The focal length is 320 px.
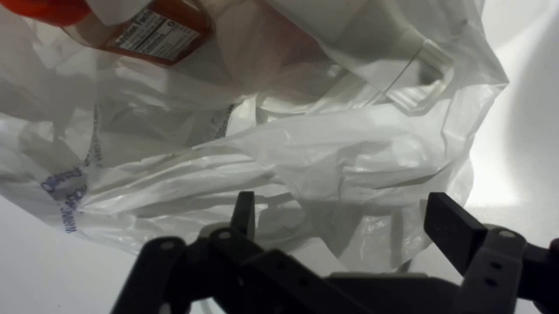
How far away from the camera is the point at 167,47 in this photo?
0.19 meters

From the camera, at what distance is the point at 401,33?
14.5 centimetres

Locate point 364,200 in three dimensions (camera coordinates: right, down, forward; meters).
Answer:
(0.046, 0.022, 0.174)

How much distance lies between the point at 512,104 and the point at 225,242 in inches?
6.87

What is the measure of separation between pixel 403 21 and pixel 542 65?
92 mm

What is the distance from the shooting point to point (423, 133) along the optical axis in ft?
0.54

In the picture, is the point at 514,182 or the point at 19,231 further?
the point at 19,231

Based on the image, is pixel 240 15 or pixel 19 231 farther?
pixel 19 231

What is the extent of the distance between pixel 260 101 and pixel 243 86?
0.01 metres

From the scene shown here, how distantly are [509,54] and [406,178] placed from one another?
9.0 cm

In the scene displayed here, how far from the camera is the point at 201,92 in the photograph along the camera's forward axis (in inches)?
7.76

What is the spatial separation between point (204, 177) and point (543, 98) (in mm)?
187

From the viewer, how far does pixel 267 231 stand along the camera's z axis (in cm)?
20.0

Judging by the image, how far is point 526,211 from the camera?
187mm

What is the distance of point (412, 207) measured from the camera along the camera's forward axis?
7.25 inches

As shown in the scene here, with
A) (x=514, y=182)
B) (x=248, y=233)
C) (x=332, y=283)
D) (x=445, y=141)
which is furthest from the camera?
(x=514, y=182)

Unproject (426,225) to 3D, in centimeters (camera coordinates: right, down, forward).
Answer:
(7.2, 3.3, 15.9)

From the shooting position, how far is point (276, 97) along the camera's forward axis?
194mm

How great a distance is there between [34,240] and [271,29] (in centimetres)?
29.1

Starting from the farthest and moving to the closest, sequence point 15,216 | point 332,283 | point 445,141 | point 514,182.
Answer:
point 15,216 → point 514,182 → point 445,141 → point 332,283

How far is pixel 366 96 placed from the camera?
0.579 feet

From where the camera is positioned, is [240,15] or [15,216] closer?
[240,15]

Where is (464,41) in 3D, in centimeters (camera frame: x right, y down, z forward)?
(8.2, -5.3, 14.4)
